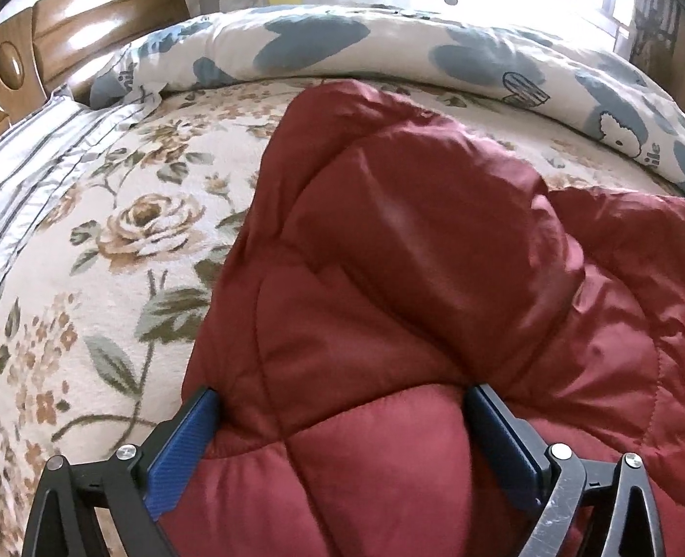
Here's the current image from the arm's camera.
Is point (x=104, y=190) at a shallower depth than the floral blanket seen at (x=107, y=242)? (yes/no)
No.
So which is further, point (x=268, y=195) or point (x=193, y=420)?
Point (x=268, y=195).
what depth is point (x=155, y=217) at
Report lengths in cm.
29.5 cm.
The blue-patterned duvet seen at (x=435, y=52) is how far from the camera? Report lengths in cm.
45.7 cm.
